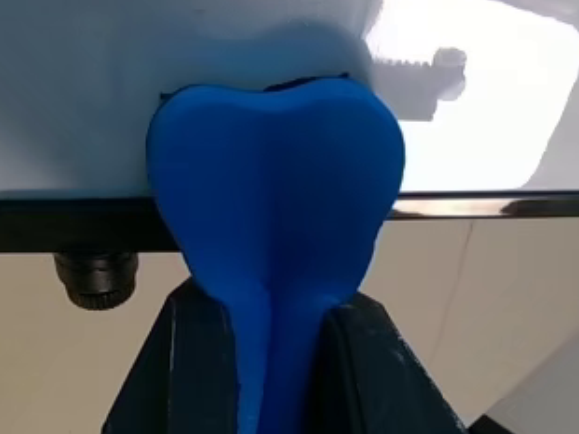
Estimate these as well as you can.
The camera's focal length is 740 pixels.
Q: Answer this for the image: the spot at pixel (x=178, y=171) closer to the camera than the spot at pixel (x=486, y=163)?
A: Yes.
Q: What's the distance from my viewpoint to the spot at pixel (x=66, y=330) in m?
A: 0.215 meters.
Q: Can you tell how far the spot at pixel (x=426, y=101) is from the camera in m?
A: 0.126 meters.
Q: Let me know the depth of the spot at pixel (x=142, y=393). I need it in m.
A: 0.091 meters.
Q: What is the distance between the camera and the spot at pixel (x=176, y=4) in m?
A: 0.110 meters.
